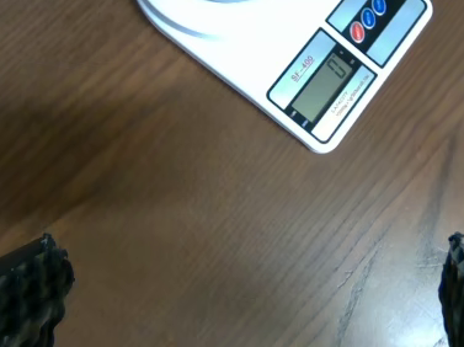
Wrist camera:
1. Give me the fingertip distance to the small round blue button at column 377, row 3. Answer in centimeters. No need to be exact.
26 centimeters
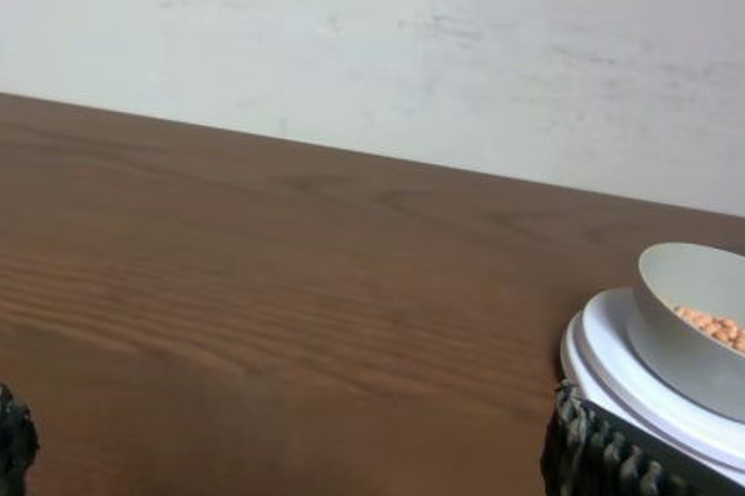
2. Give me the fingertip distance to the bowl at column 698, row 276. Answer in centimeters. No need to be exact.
37 centimeters
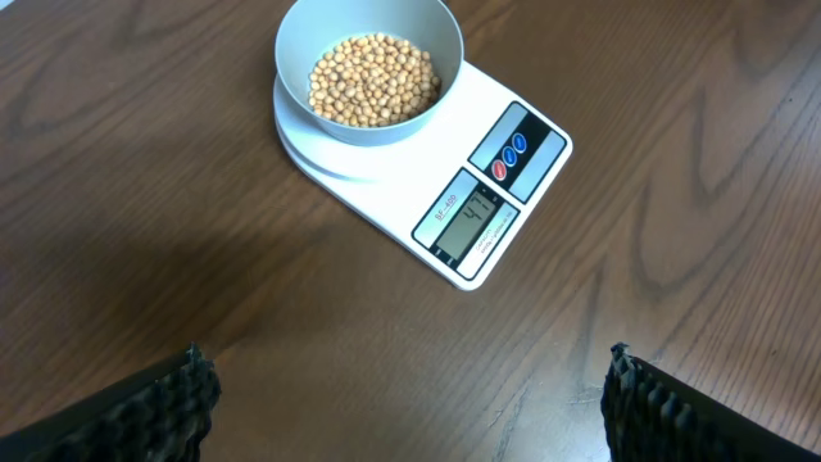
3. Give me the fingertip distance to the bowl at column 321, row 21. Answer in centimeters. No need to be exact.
28 centimeters
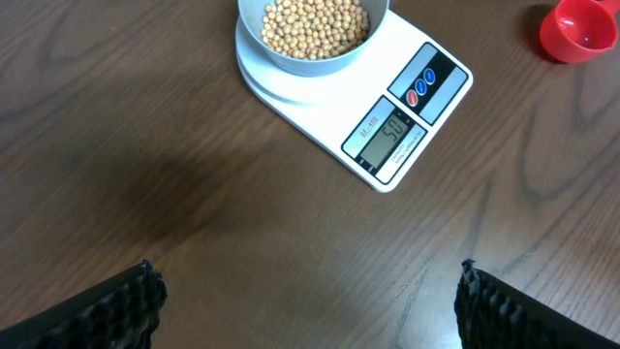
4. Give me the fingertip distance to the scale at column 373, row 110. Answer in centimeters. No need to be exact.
23 centimeters
